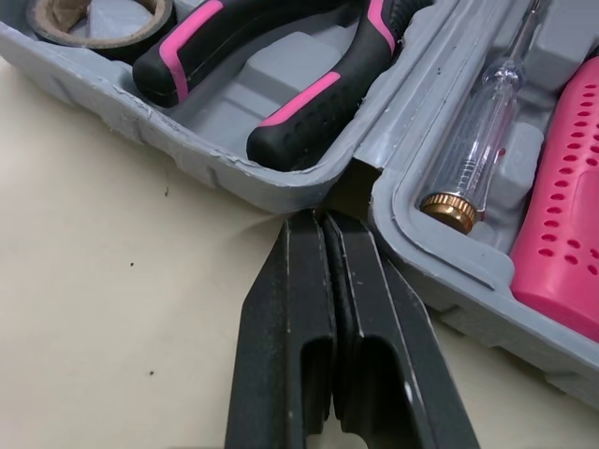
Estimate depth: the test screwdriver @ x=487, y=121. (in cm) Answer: Around 10.5 centimetres.
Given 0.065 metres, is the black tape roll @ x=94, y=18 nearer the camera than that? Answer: no
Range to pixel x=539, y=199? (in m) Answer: The camera is 0.096 metres from pixel x=539, y=199.
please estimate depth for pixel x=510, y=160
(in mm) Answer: 103 millimetres from the camera.
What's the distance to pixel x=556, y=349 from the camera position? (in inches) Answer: It's about 2.7 inches away.
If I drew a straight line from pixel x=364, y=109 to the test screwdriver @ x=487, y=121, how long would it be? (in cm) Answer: Approximately 4.0 centimetres.
